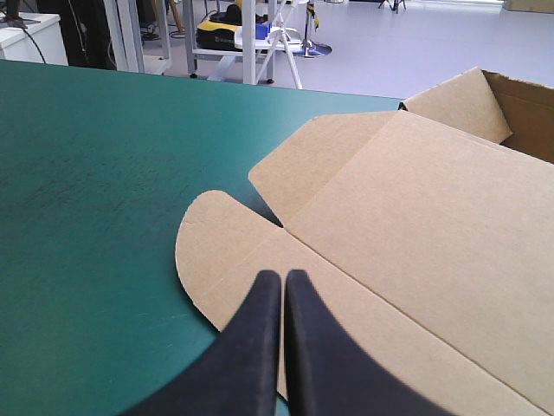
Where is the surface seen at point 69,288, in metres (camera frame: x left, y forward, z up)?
(0.168, 0.350, -0.082)

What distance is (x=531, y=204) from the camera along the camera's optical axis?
32.0 centimetres

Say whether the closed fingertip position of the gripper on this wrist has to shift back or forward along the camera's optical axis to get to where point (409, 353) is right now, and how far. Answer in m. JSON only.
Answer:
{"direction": "forward", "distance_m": 0.151}

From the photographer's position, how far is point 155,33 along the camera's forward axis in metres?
3.26

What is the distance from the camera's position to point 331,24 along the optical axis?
4.30 m

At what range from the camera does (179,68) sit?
114.58 inches

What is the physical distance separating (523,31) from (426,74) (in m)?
2.06

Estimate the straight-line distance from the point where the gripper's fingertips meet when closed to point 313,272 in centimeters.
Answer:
21.4

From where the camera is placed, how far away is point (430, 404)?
0.06m

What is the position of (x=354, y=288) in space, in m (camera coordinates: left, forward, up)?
(-0.057, 0.313, -0.073)

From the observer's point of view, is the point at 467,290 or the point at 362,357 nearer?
the point at 362,357

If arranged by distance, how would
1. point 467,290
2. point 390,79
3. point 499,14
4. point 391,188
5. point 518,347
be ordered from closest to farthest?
point 518,347, point 467,290, point 391,188, point 390,79, point 499,14

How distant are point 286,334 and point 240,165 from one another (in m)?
0.43

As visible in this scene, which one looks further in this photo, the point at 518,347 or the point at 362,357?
the point at 518,347

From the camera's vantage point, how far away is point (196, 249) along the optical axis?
38.5 centimetres

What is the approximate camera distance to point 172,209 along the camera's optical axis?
446 millimetres

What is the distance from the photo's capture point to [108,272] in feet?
1.21

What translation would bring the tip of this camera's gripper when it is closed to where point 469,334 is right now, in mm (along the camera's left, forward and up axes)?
(-121, 150, -61)

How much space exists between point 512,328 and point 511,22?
17.973 ft

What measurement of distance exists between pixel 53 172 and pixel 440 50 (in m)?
3.84

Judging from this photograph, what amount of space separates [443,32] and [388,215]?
14.713 ft

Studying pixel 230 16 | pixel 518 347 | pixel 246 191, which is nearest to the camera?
pixel 518 347

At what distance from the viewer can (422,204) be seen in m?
0.34

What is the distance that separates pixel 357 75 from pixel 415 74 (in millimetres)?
466

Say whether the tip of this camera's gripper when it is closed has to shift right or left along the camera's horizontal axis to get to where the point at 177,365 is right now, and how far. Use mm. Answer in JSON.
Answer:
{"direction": "left", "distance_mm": 70}

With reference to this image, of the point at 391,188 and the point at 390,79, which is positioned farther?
the point at 390,79

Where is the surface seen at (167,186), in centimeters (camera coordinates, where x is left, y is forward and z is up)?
(12.2, 48.0, 0.1)
